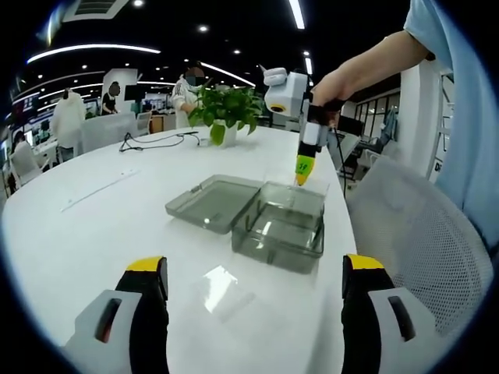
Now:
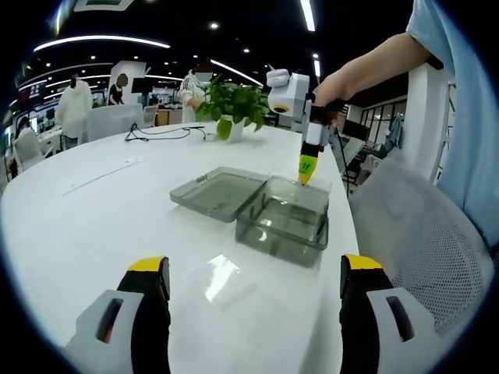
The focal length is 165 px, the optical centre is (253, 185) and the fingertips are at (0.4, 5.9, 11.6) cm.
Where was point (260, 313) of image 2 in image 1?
[259, 322]
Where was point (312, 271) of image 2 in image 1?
[309, 278]
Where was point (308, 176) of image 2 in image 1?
[305, 176]
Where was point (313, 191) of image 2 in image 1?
[309, 195]
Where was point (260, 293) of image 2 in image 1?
[259, 302]
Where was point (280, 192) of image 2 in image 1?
[275, 198]
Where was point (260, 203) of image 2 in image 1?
[256, 210]
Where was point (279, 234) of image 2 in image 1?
[275, 242]
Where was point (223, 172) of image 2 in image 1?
[217, 180]
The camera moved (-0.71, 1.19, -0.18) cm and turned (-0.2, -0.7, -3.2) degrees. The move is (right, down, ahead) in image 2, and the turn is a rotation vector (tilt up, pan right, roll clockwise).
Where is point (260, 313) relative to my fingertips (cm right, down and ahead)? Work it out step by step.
Match in image 1: (259, 322)
Lens distortion: too large to triangulate
Depth by eye ≈ 12.6 cm
Right of the camera ≈ 0.7 cm
Down from the camera ≈ 12.7 cm
From the fingertips = (right, down, depth) - fingertips = (0.7, 12.7, 12.6) - (0.4, 5.9, 11.6) = (0.3, 6.8, 1.0) cm
Would the fingertips close on that exact spot? no
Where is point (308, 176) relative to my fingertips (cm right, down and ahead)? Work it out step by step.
Match in image 1: (305, 176)
Lens distortion: small
Corrected for the turn = (305, 176) rotated by (0.2, 0.7, 3.2) degrees = (308, 178)
Shift in y = 178 - 176 = 2 px, too small to triangulate
Depth by eye ≈ 25.3 cm
Right of the camera ≈ 8.8 cm
Down from the camera ≈ -1.5 cm
From the fingertips = (right, down, depth) - fingertips = (8.8, -1.5, 25.3) - (0.4, 5.9, 11.6) = (8.4, -7.4, 13.7) cm
Would the fingertips close on that exact spot? no
